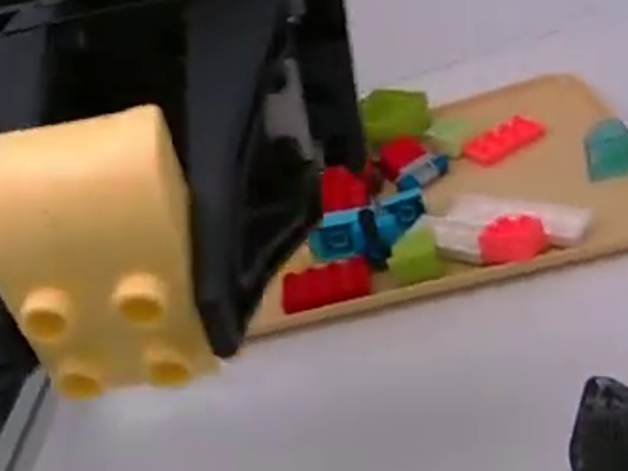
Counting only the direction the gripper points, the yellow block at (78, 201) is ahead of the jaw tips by 3.2 centimetres.
